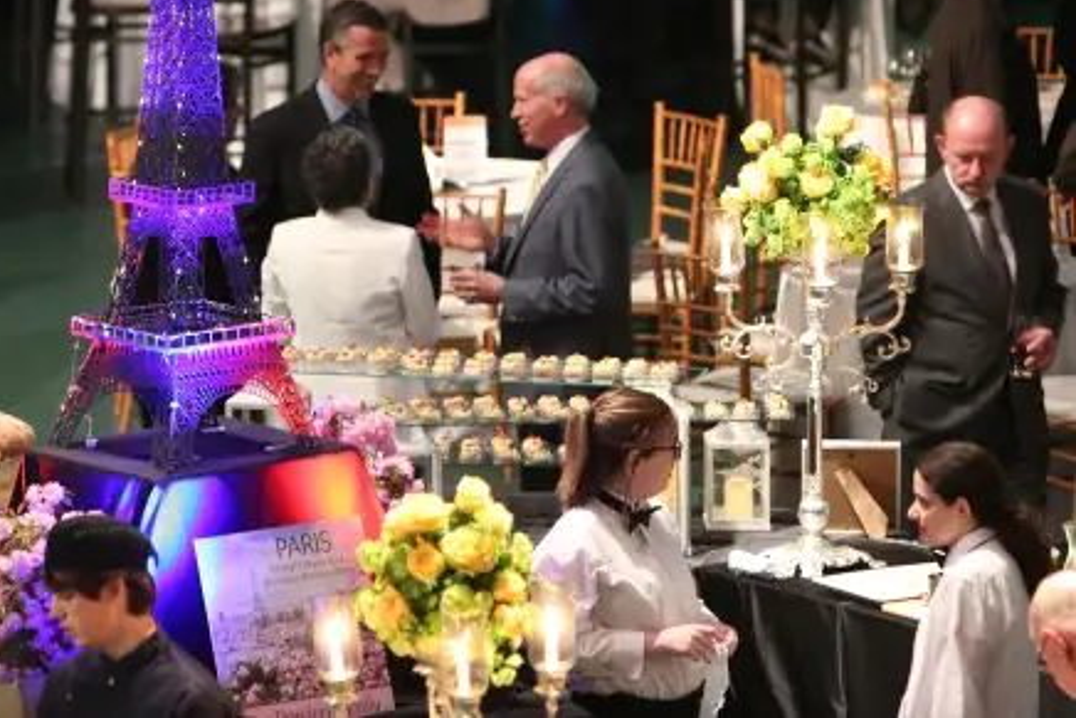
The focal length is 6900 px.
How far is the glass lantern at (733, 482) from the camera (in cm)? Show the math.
Opposite edges: (737, 419), (736, 532)
Physical size ≈ 22.6 cm
Size in the image = √((737 − 736)² + (532 − 419)²) = 113 px
Distance from the camera = focal length × physical size / size in the image = 6900 × 22.6 / 113 = 1380.0 cm
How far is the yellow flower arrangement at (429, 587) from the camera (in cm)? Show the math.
Opposite edges: (490, 488), (490, 685)
Physical size ≈ 28.3 cm
Size in the image = 685 − 488 = 197 px
Distance from the camera = focal length × physical size / size in the image = 6900 × 28.3 / 197 = 991.2 cm
